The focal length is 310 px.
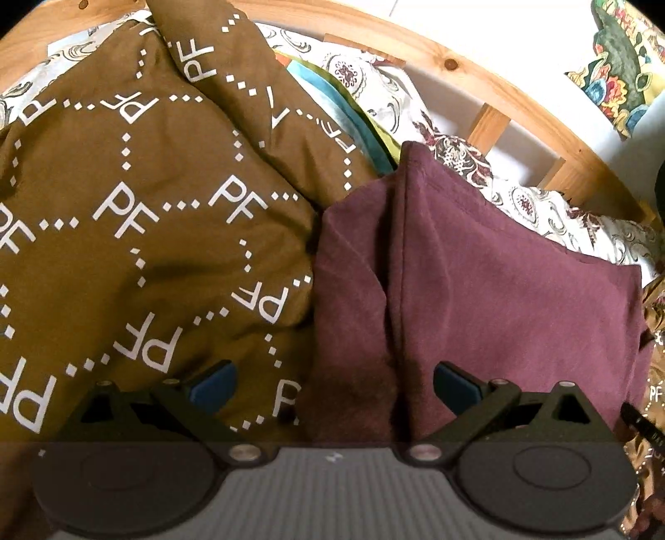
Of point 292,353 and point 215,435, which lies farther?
point 292,353

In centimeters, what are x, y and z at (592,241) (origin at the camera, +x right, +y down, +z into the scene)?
(44.1, -7.8, 38.5)

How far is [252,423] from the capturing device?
0.15 m

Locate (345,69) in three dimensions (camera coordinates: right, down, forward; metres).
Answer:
(0.011, -0.258, 0.295)

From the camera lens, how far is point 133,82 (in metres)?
0.13

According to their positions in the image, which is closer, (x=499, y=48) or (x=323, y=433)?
(x=323, y=433)

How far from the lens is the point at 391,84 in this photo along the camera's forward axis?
1.126 ft

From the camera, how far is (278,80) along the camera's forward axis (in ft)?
0.57

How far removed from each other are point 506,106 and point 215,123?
0.43 meters

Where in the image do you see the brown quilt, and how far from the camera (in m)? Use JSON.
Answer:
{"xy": [137, 233], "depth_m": 0.136}

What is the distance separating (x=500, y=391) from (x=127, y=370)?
153 mm

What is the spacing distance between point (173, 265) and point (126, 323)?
0.04m

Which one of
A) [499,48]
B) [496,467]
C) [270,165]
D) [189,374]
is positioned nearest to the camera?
[496,467]

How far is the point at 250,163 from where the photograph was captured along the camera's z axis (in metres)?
0.18

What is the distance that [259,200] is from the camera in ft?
0.63

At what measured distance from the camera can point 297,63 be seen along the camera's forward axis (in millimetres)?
227

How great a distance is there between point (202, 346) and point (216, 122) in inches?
5.45

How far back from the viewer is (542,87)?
364 mm
